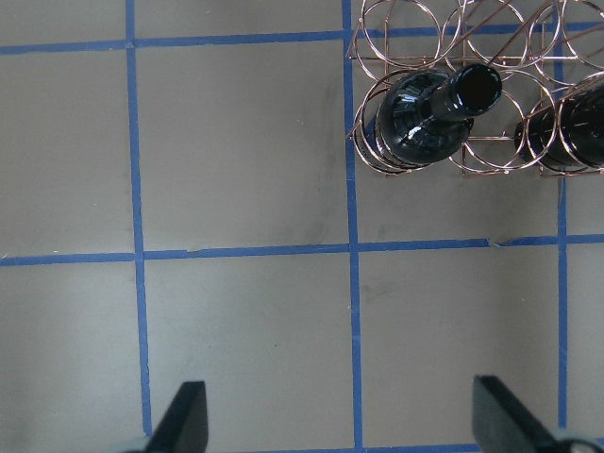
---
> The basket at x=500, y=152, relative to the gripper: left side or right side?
right
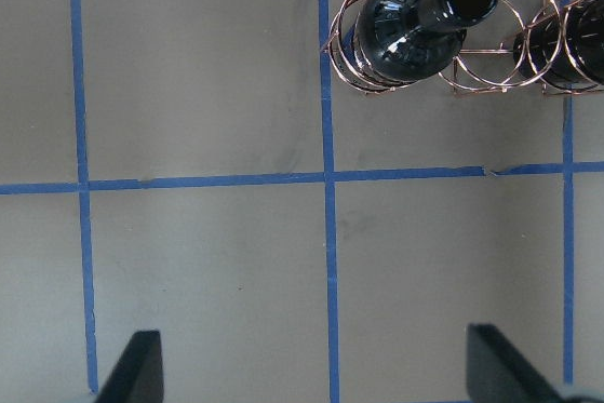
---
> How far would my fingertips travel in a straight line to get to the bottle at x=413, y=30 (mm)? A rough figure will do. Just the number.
208
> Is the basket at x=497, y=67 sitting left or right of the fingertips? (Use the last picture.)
right
